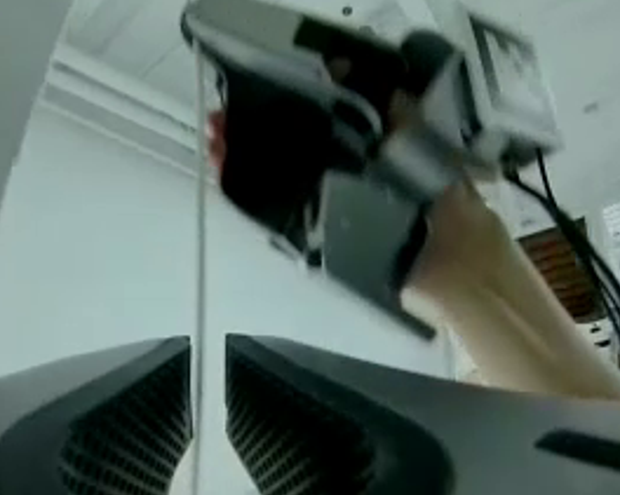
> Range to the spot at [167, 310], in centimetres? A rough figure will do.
195 centimetres
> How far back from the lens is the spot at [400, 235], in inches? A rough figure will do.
6 inches
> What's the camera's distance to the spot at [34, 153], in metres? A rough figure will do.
1.37 metres
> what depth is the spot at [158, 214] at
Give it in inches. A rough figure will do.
78 inches
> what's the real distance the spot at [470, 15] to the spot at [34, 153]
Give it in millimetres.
1920 millimetres
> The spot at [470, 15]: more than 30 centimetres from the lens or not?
no
